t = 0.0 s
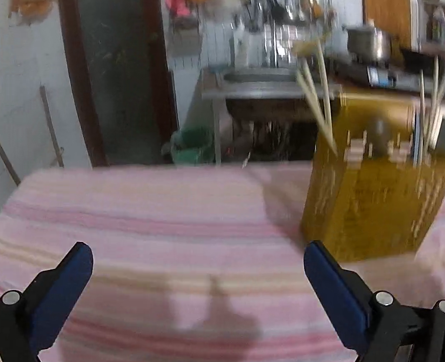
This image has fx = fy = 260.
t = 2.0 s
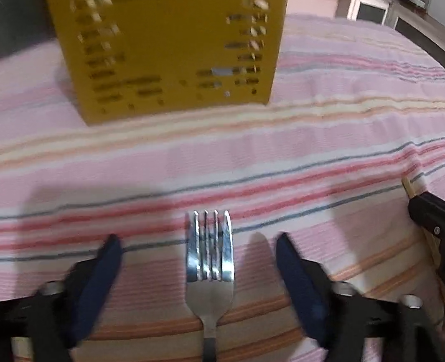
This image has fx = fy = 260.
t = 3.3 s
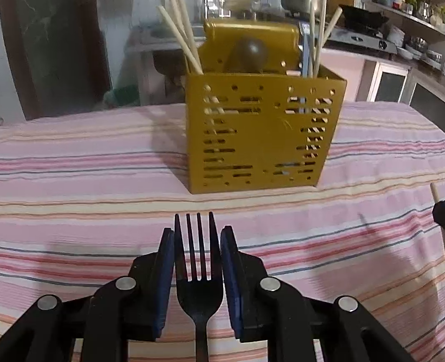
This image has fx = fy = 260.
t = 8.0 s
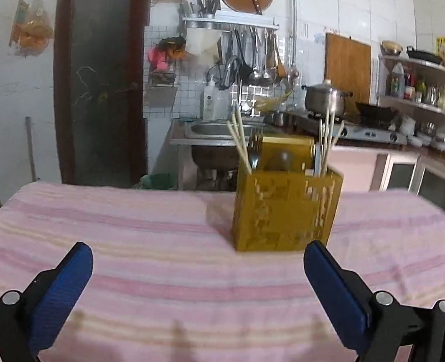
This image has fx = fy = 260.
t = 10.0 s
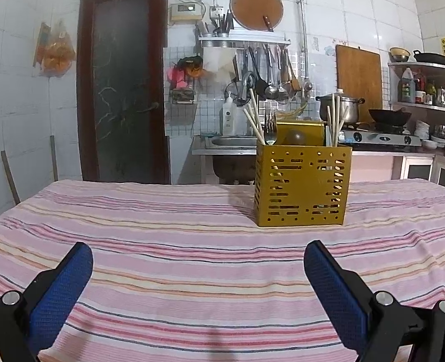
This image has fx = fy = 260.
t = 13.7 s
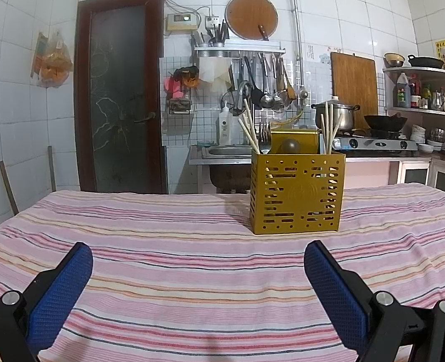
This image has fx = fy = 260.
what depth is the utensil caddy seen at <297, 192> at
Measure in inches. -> The depth is 15.5 inches.
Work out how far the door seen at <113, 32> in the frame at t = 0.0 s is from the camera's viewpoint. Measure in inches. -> 47.1 inches from the camera.
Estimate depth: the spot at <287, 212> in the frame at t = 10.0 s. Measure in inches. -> The depth is 15.7 inches.
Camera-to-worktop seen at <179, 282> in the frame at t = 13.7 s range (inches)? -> Somewhere near 10.9 inches.
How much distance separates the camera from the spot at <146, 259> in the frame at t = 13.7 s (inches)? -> Roughly 12.5 inches.
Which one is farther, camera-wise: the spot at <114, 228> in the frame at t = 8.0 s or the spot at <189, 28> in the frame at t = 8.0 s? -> The spot at <189, 28> in the frame at t = 8.0 s, it's more distant.
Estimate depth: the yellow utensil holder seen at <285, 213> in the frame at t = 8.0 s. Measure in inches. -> 14.2 inches, roughly.
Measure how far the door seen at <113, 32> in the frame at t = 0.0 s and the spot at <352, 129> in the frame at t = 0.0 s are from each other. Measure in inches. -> Just about 56.9 inches.
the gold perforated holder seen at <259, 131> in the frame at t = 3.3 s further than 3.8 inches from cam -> yes
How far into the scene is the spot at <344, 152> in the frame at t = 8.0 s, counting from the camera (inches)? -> It's about 49.2 inches away.
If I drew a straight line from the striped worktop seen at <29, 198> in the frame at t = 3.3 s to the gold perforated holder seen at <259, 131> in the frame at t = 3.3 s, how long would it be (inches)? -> Looks like 10.3 inches.
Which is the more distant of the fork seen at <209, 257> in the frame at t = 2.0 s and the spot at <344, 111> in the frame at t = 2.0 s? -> The spot at <344, 111> in the frame at t = 2.0 s is the farther one.
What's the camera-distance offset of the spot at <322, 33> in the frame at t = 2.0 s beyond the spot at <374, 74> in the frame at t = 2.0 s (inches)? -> Around 1.7 inches, I think.
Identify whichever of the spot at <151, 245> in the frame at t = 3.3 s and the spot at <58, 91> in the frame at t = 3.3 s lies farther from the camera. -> Looks like the spot at <58, 91> in the frame at t = 3.3 s.
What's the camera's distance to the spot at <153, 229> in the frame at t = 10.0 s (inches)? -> I'd estimate 14.6 inches.
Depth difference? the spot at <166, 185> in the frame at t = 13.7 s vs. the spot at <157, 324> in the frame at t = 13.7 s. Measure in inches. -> by 59.4 inches
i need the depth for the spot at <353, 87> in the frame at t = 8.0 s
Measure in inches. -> Somewhere near 64.9 inches.
